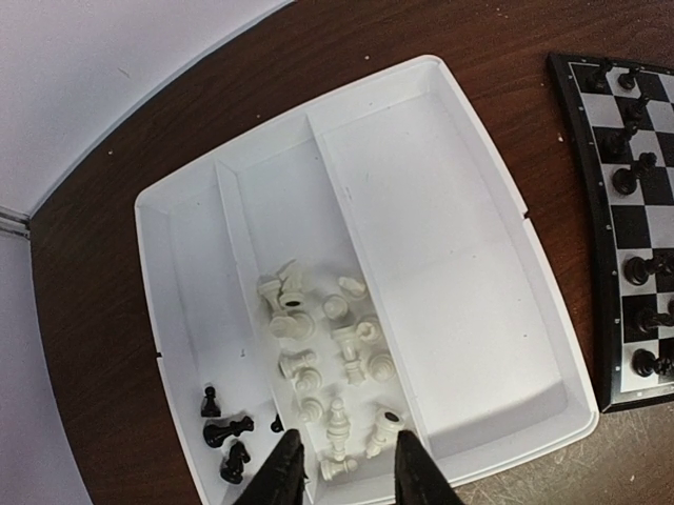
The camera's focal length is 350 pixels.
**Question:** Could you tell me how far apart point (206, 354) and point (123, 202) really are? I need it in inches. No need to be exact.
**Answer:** Roughly 8 in.

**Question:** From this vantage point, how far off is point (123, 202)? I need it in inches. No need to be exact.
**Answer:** Roughly 13 in.

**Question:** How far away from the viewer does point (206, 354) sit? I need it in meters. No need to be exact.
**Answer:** Roughly 0.26 m.

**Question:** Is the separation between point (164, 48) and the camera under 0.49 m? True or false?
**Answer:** True.

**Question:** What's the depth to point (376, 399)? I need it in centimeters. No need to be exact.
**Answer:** Roughly 22 cm.

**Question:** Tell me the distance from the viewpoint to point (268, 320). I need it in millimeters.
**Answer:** Roughly 242 mm.

